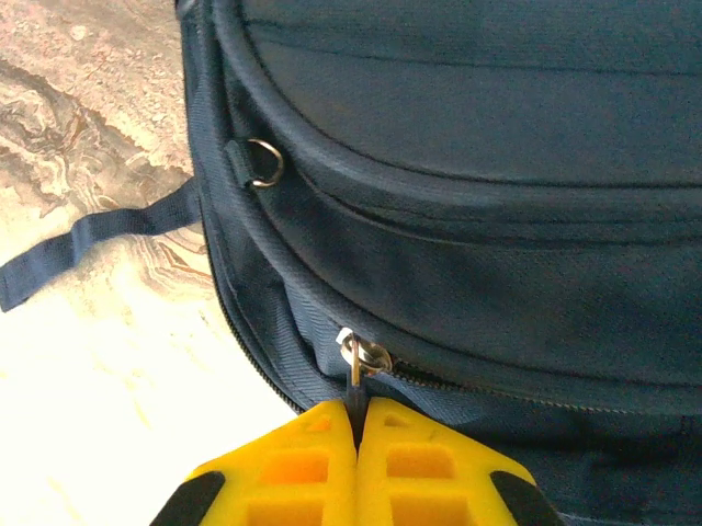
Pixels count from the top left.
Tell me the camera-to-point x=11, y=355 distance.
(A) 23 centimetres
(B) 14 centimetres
(A) 23 centimetres
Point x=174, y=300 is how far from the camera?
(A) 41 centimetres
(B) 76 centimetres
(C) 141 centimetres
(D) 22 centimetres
(D) 22 centimetres
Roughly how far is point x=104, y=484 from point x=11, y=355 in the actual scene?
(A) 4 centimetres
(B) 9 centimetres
(B) 9 centimetres
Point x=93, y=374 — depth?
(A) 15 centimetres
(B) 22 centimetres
(B) 22 centimetres
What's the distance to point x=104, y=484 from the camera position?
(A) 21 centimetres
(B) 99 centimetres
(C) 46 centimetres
(A) 21 centimetres
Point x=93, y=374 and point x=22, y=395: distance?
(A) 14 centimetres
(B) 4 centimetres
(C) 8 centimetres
(B) 4 centimetres
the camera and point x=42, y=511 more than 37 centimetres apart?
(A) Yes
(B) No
(B) No
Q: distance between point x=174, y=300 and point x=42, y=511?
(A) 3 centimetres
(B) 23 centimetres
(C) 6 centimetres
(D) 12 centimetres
(D) 12 centimetres
